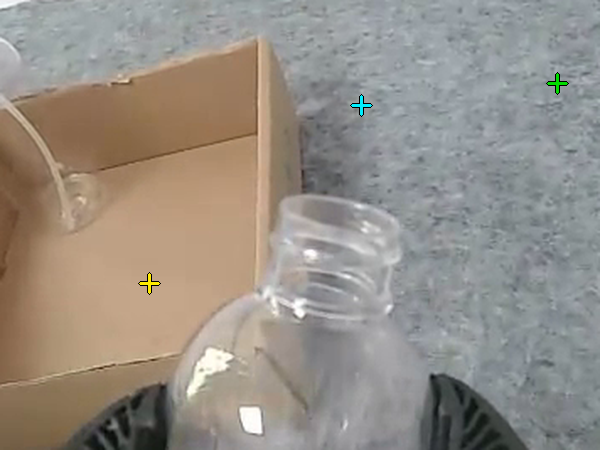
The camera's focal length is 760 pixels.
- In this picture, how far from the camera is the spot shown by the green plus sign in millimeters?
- It's about 323 millimetres away.
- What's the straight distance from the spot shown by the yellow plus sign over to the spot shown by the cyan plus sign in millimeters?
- Estimated: 127 millimetres.
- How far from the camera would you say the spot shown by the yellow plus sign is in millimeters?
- 336 millimetres or so.
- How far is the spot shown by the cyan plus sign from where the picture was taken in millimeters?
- Roughly 356 millimetres.
